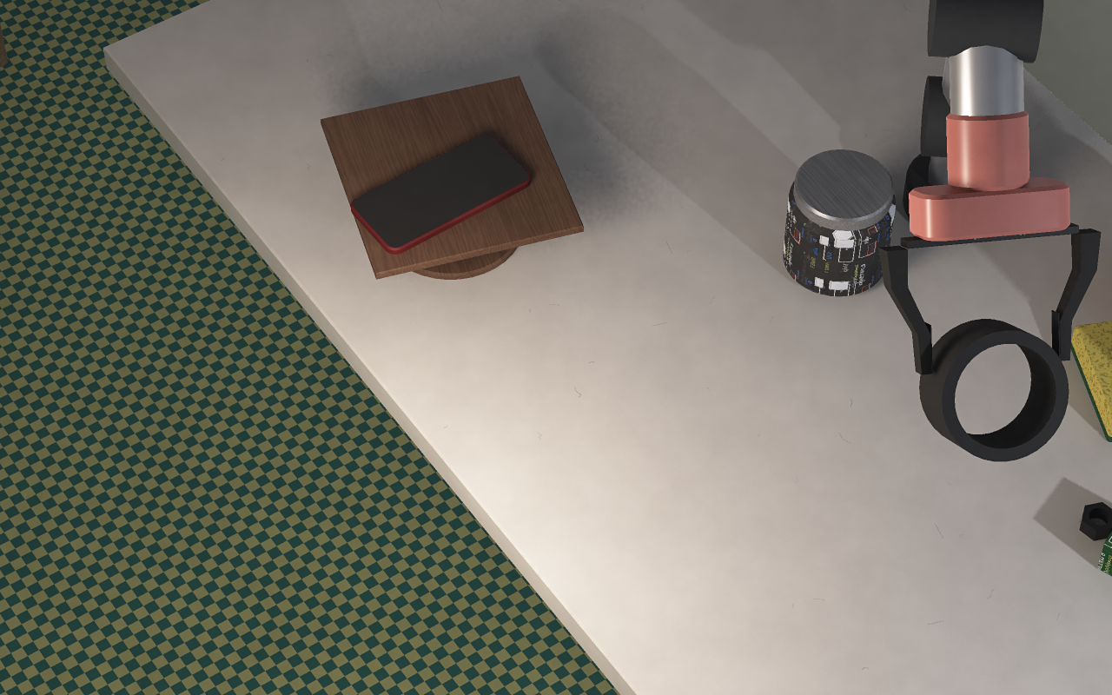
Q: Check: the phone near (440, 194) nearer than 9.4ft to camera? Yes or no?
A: yes
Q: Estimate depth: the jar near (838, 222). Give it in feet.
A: 7.2ft
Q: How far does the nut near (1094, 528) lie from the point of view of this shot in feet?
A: 6.9ft
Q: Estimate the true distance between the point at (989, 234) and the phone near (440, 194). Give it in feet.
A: 1.8ft
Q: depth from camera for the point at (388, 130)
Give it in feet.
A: 7.5ft
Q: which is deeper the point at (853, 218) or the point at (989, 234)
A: the point at (853, 218)
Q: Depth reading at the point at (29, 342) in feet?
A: 10.8ft
